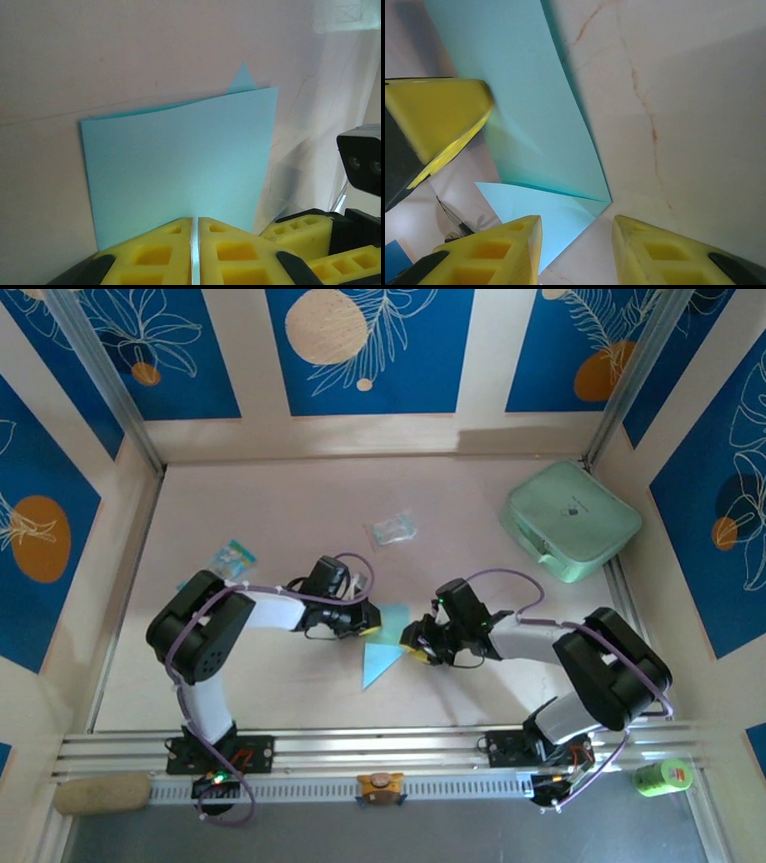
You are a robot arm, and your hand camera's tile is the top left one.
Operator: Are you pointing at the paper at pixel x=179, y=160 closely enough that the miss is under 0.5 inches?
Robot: No
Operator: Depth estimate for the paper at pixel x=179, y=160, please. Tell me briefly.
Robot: 3.2 inches or so.
